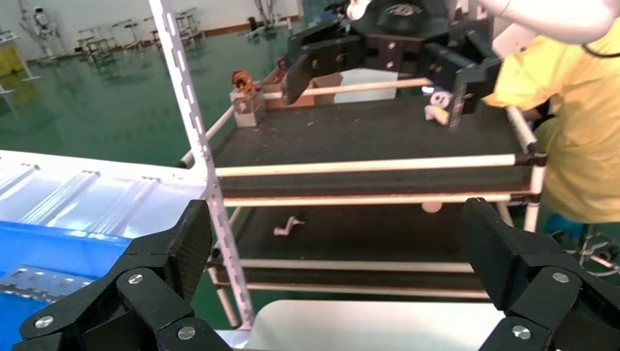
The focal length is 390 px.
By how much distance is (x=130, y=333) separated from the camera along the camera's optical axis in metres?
0.10

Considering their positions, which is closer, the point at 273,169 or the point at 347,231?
the point at 273,169

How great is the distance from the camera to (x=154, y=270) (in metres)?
0.11

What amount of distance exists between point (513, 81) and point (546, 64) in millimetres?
99

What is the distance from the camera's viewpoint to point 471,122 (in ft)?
4.42

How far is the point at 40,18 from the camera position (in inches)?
227.55

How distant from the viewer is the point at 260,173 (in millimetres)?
1213

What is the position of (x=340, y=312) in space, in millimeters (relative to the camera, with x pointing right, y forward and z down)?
(59, 753, 266)

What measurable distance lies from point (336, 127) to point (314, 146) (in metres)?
0.18

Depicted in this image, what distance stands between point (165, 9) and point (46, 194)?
0.38m

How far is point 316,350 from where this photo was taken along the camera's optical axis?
0.69 m

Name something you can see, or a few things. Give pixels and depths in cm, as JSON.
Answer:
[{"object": "dark cart", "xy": [361, 132], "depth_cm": 145.2}]

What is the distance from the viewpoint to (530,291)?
0.316ft

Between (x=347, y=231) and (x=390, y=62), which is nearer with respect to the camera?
(x=390, y=62)

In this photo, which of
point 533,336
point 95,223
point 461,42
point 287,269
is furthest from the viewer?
point 287,269

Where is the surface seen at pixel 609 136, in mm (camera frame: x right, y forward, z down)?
(928, 1209, -122)

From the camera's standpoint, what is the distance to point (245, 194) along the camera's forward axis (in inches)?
49.55

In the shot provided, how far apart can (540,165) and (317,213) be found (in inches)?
35.20
